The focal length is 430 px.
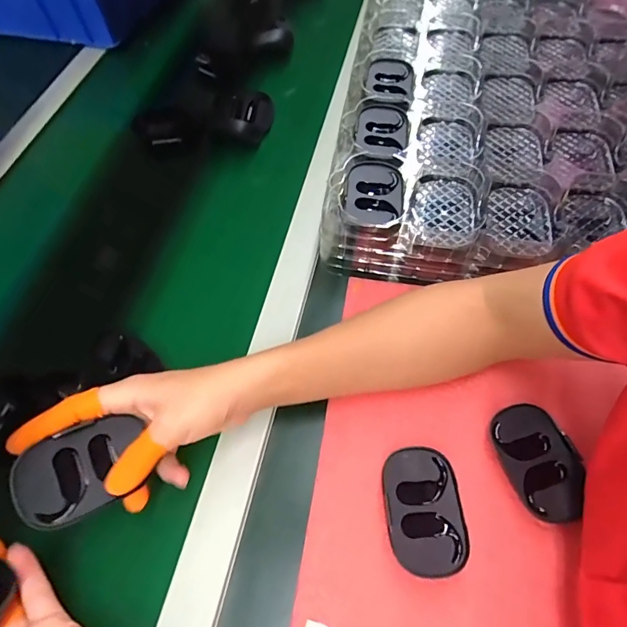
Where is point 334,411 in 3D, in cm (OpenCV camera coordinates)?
(1.9, 8.5, 37.3)

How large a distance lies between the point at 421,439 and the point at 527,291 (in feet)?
0.490

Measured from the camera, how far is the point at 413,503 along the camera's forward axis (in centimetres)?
33.2

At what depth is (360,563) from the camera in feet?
1.060

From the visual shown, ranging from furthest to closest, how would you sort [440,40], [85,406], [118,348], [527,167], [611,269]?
1. [440,40]
2. [527,167]
3. [118,348]
4. [85,406]
5. [611,269]

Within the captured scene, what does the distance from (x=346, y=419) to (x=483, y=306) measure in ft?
0.484

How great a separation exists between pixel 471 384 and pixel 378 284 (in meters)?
0.134

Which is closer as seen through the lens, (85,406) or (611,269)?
(611,269)

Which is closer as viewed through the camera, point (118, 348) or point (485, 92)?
point (118, 348)

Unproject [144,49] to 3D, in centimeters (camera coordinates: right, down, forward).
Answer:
(-30.4, -47.9, 75.8)

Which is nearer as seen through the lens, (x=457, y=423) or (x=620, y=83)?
(x=457, y=423)

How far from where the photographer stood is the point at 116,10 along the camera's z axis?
2.284ft

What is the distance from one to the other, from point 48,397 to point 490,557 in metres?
0.397

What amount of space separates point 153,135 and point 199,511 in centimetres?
48.5

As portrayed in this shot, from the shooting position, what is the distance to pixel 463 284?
355mm

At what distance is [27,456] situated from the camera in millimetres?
284

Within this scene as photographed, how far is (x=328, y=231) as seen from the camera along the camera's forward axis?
1.366ft

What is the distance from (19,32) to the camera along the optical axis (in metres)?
0.745

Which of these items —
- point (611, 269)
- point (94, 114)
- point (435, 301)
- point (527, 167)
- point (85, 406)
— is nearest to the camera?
point (611, 269)

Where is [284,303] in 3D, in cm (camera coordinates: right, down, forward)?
(-3.6, -1.3, 54.2)

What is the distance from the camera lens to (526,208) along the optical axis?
431mm

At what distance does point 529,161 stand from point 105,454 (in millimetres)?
498

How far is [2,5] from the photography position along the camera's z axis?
70.6 cm
